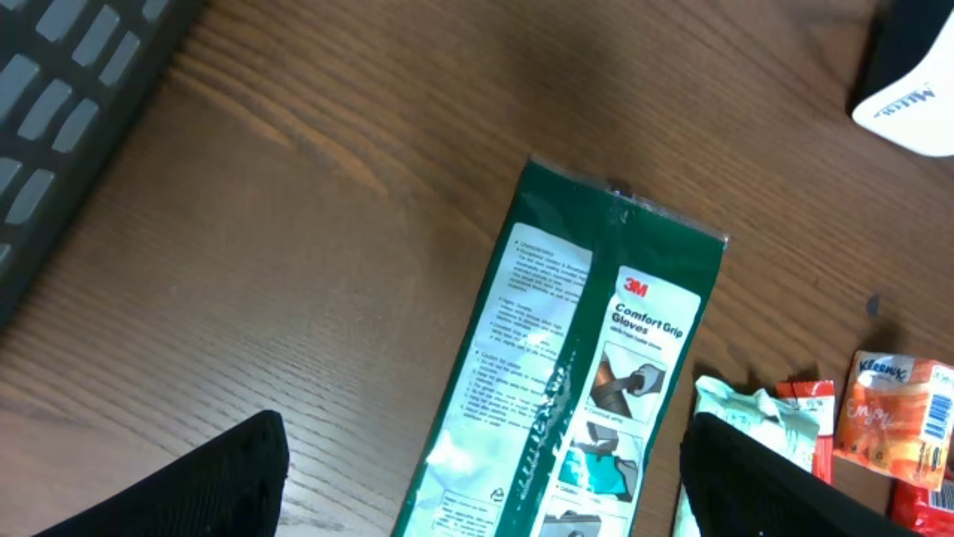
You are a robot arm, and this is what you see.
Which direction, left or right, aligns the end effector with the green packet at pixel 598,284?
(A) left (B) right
(B)
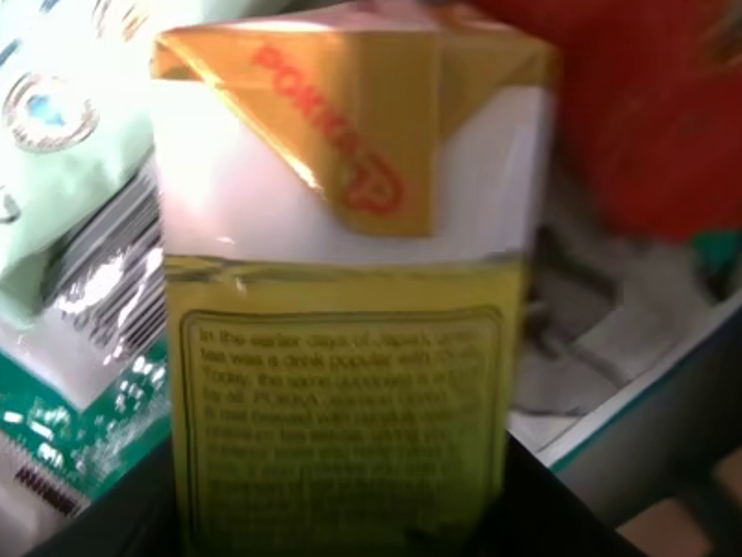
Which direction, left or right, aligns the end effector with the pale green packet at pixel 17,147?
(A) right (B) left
(B)
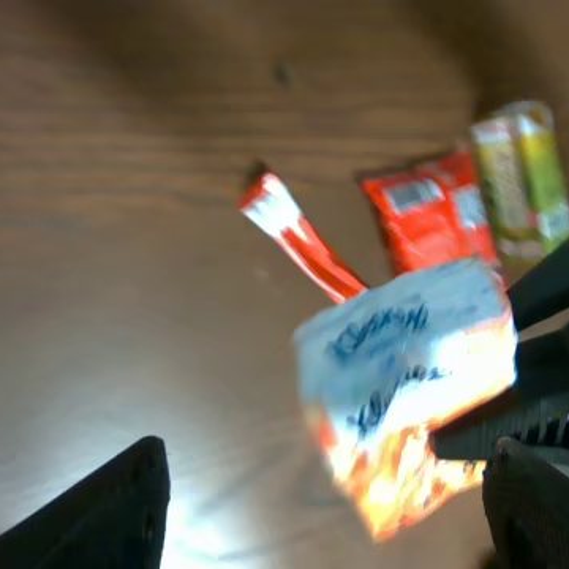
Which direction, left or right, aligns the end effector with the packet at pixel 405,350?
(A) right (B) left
(A)
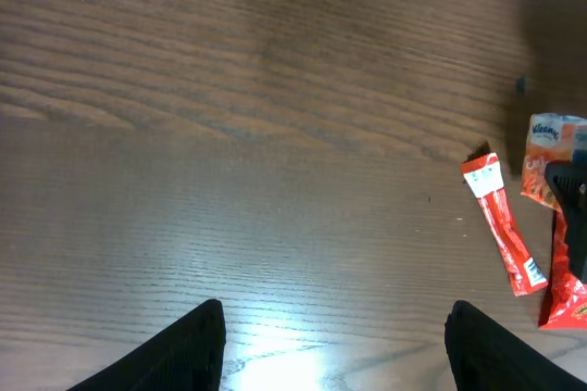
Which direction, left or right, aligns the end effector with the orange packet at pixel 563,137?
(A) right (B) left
(A)
